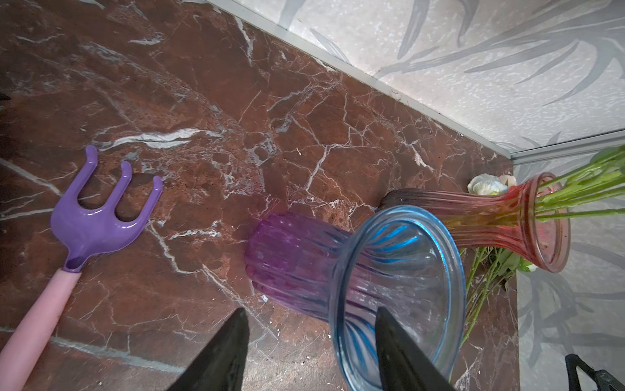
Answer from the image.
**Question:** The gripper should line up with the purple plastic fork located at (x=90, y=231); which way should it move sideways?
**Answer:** left

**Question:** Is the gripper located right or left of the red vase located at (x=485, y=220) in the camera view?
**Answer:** left

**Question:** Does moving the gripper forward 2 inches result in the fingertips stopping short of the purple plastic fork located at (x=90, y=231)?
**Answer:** yes

